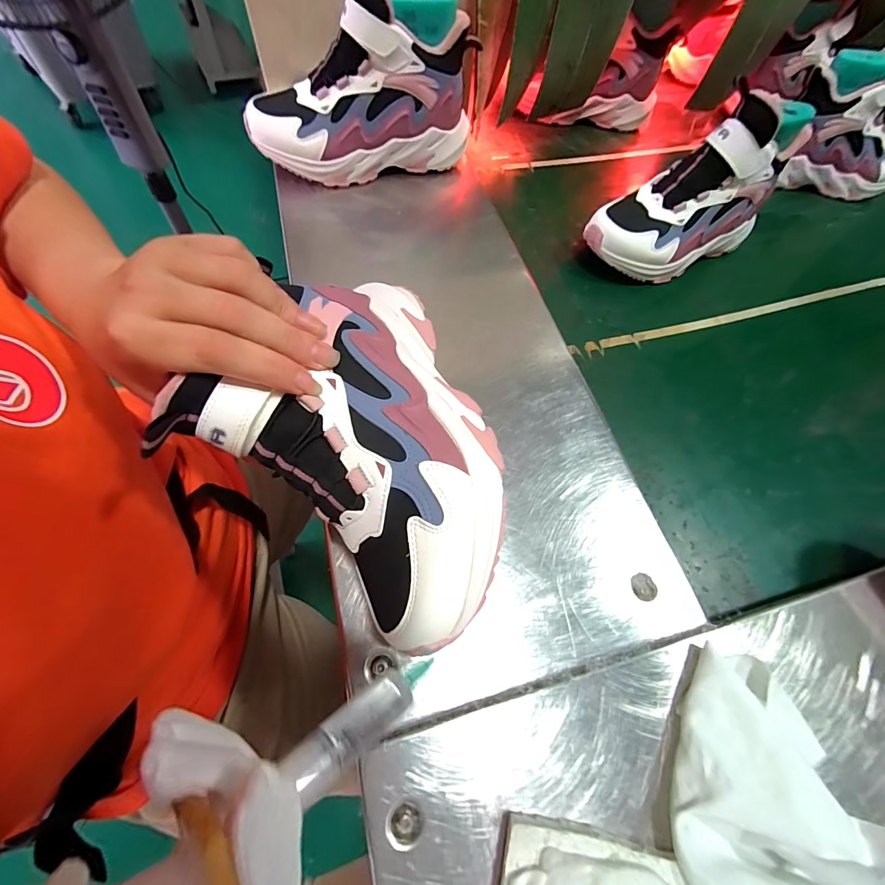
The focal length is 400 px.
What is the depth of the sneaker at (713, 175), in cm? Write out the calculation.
Edges: (615, 271), (814, 111)
Real span across the line of sight ≈ 27.7 cm
Span in the image = √((814 − 615)² + (271 − 111)²) = 255 px
Depth = focal length × real span ÷ span in the image = 400 × 27.7 ÷ 255 = 43.5 cm
